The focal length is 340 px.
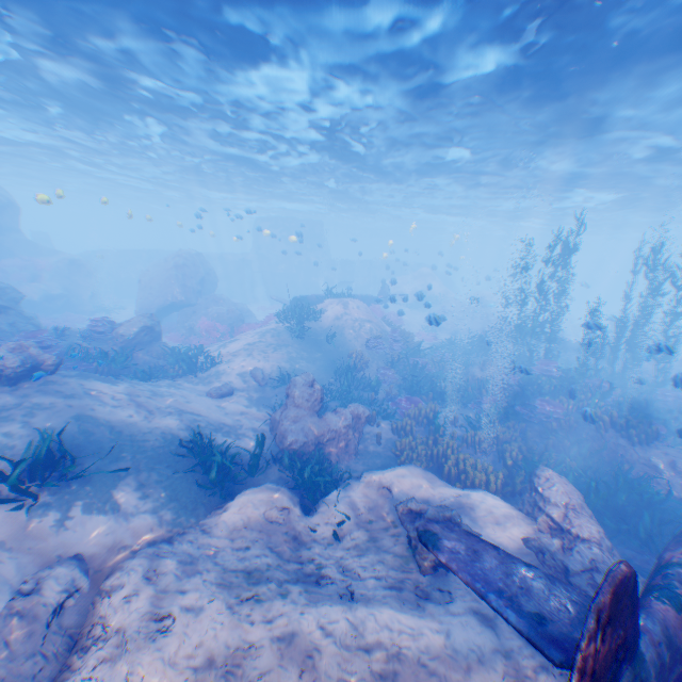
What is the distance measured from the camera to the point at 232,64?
12.6 m

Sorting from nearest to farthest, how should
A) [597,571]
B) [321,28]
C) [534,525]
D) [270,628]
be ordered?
[270,628] → [597,571] → [534,525] → [321,28]

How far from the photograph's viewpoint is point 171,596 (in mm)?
5109

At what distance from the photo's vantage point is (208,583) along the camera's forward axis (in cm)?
541

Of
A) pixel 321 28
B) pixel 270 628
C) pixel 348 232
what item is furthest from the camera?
pixel 348 232

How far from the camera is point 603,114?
14234 mm

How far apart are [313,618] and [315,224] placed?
45.7 m

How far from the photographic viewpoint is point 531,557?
6.75 m

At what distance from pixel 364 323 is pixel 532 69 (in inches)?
508

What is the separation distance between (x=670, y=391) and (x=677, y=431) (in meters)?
9.77

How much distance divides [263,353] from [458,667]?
13.8 m

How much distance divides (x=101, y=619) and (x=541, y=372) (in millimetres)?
17395

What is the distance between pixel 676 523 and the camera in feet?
28.9

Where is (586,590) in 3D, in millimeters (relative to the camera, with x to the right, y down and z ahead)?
(4333, 4408, 6016)

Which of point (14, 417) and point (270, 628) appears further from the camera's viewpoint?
point (14, 417)

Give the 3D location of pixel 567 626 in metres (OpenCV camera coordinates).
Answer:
(2.58, 3.24, 3.88)

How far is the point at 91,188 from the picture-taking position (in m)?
43.4

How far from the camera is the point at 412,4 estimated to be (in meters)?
9.08

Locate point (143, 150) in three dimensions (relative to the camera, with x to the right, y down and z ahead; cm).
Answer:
(-1438, -1384, 2481)

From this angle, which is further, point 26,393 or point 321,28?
point 321,28

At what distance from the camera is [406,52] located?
1113cm

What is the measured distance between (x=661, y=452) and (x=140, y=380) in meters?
18.0

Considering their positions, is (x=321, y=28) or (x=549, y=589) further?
(x=321, y=28)
